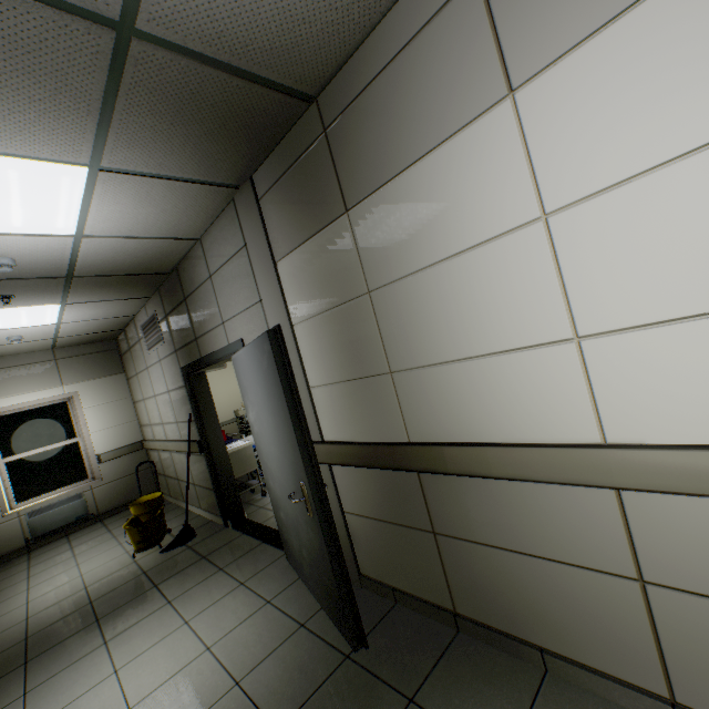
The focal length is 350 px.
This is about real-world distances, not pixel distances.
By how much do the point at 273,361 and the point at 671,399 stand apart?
1862mm

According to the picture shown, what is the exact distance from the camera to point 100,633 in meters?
3.10

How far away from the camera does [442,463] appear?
1.93m

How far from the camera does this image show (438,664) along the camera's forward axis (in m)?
1.96

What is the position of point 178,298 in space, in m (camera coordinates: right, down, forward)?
(-2.15, -0.68, 4.33)

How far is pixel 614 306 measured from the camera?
1.30 m

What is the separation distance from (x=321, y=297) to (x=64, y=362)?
6.68 meters

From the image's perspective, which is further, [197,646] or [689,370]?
[197,646]

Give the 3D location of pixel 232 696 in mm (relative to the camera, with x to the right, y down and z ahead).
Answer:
(-730, 2037, 2113)

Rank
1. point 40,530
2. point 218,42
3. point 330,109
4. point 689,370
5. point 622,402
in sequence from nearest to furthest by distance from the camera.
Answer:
1. point 689,370
2. point 622,402
3. point 218,42
4. point 330,109
5. point 40,530

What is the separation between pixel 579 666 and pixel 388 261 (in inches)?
85.7

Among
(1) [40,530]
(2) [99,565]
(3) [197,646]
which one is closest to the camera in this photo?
(3) [197,646]

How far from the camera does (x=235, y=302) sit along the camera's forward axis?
3.34 metres

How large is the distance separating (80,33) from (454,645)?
3.45m

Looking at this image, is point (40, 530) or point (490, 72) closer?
point (490, 72)

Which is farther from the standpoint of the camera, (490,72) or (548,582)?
(548,582)

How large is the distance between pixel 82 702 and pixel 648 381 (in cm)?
380

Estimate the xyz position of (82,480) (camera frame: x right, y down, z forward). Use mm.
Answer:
(-5068, 2343, 6605)

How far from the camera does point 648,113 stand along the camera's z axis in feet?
3.73

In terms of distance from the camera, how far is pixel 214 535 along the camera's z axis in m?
4.51

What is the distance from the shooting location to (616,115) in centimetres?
119

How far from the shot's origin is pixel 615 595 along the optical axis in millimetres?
1491

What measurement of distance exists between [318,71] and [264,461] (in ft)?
9.43
